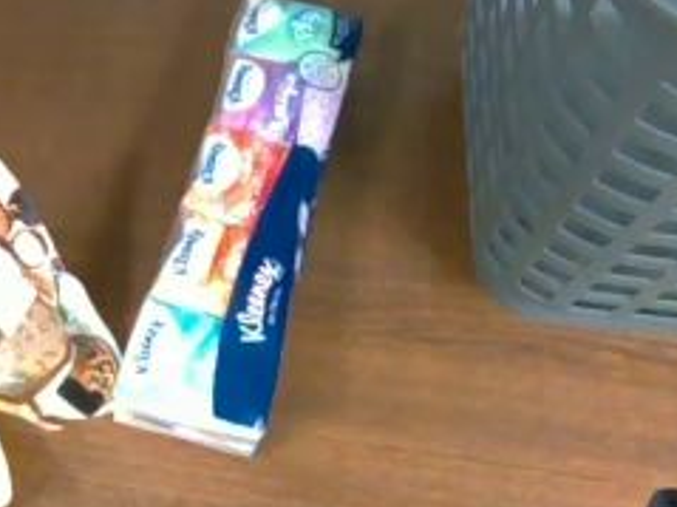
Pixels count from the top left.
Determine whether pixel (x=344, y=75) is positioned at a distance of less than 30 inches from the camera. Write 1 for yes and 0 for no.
1
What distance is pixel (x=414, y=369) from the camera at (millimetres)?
514 millimetres
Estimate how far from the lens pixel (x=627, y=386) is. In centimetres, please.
53.1 centimetres
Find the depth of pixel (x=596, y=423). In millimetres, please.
518 millimetres
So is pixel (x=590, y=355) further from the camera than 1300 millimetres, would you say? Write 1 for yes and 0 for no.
0
